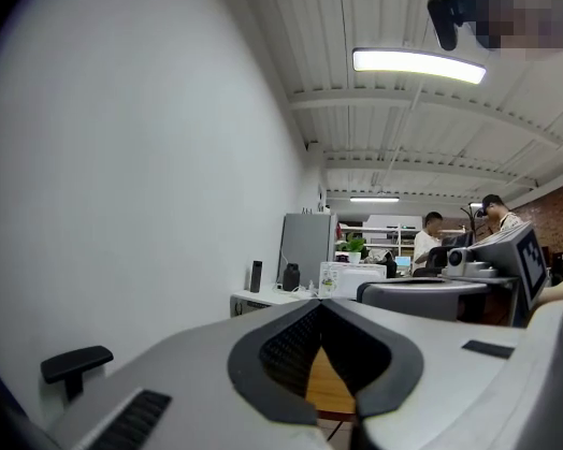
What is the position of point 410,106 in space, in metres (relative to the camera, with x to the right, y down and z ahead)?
(1.296, -1.264, 1.102)

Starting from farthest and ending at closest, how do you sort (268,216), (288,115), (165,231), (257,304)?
(288,115) > (268,216) > (257,304) > (165,231)

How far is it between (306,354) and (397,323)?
0.184 feet

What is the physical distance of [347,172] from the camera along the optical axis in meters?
3.00

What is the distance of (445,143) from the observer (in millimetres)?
1507

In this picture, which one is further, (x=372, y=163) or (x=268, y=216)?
(x=372, y=163)

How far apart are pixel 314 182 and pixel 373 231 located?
8.014 ft

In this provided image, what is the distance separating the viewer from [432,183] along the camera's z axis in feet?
8.33

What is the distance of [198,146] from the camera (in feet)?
2.36

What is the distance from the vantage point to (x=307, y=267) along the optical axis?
1522 millimetres

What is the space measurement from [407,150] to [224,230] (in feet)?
9.46

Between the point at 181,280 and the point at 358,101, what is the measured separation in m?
2.08

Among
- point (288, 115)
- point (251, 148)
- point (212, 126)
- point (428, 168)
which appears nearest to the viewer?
point (212, 126)

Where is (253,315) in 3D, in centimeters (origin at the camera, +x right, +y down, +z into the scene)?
(-1.8, 5.2, 8.9)

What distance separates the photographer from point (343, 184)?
3540mm

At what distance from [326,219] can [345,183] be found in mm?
2362

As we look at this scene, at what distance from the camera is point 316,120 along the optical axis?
1964 millimetres

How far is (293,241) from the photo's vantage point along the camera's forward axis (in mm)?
1628

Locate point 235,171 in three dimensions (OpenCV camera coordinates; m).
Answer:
(-0.294, -0.334, 0.997)

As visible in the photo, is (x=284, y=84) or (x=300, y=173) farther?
(x=300, y=173)

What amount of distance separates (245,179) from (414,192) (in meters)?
4.09

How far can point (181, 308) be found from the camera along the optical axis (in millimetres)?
675

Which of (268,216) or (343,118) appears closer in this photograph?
(268,216)
